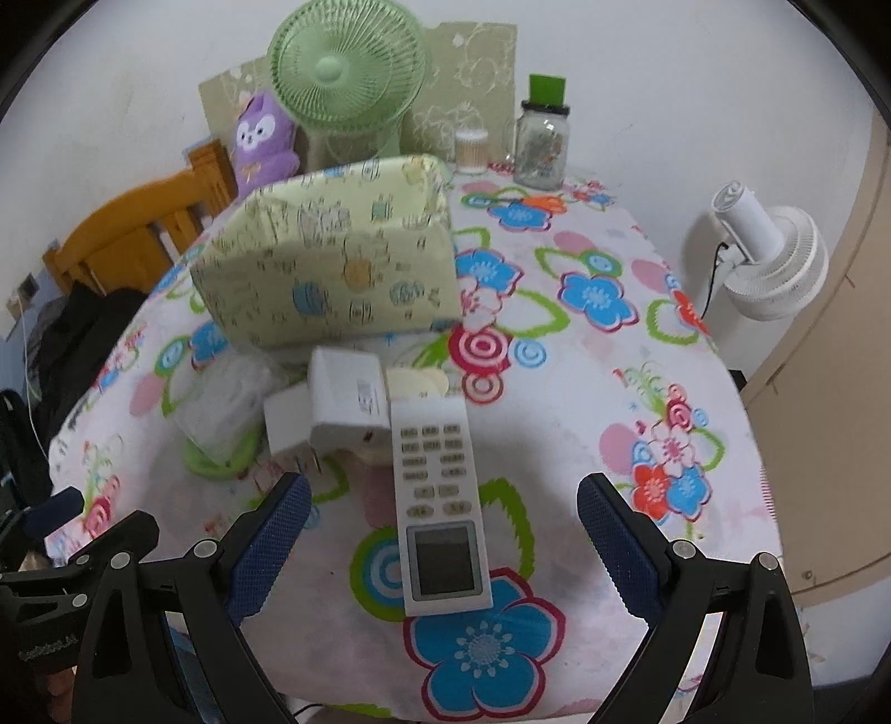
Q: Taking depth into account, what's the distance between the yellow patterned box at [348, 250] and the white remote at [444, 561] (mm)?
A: Somewhere around 188 millimeters.
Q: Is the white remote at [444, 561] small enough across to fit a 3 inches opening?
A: yes
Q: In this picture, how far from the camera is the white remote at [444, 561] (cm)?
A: Depth: 15.4 centimeters.
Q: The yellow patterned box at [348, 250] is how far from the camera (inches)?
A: It's 7.9 inches away.
